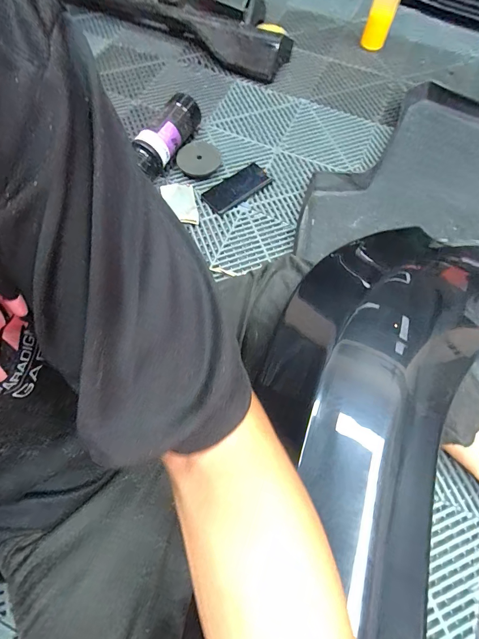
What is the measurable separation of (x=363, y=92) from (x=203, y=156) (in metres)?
0.497

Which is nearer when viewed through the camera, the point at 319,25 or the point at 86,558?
the point at 86,558

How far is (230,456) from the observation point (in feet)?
0.587

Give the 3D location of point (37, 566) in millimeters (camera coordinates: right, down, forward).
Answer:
(-202, 247, 332)

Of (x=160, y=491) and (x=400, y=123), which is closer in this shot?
(x=160, y=491)

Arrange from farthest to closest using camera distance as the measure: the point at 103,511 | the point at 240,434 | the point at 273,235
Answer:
the point at 273,235 → the point at 103,511 → the point at 240,434

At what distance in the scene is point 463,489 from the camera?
0.528m

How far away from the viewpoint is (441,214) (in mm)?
738

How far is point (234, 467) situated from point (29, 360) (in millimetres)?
145

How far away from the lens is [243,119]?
2.756ft

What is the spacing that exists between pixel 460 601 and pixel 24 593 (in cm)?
56.5

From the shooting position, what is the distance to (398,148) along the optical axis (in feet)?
2.609

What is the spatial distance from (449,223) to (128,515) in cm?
79.4

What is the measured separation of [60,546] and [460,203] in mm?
956

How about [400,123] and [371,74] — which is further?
[371,74]

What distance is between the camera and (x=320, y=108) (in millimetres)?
859

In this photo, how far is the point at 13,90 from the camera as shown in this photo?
11.7 centimetres

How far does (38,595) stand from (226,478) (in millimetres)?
293

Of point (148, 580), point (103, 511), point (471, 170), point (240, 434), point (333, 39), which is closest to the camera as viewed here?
point (240, 434)

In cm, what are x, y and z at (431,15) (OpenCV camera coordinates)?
(60.8, -96.1, 104.8)

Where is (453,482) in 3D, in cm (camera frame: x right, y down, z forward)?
(34.4, 26.1, 53.2)

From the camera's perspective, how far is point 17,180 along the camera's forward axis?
0.129 m

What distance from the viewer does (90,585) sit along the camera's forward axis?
0.319 metres
